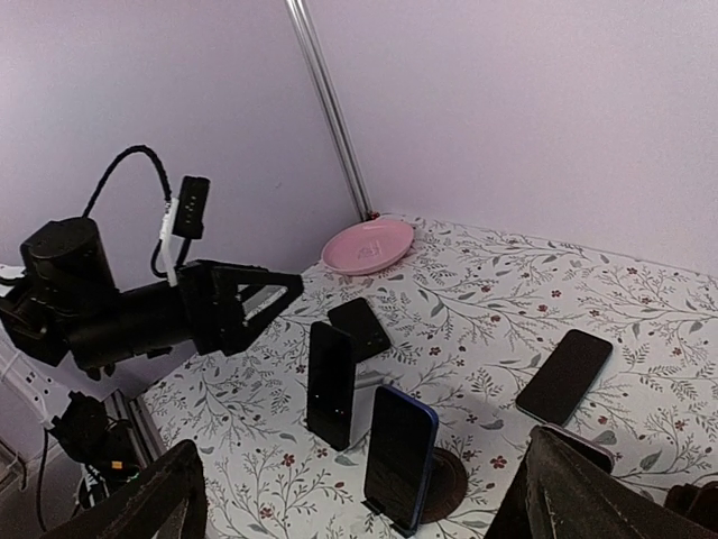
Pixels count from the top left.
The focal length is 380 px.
<question>which is deeper point 276,163 or point 204,346</question>
<answer>Point 276,163.</answer>
<question>distance camera point 384,368
(in cm)</question>
<answer>I'd estimate 52.9 centimeters.</answer>
<question>I'd like to know which is nearer the camera: point 340,73 or point 125,115.</question>
<answer>Closer: point 125,115</answer>
<question>How far away does point 528,328 sit from the point where this was shot? (in cm)</question>
<answer>It's about 50.3 centimeters away.</answer>
<question>dist point 160,506 to point 528,328? (in cm)</question>
<answer>Around 52.0 centimeters.</answer>
<question>is point 160,506 closer than 3 centimeters to the camera</question>
<answer>no</answer>
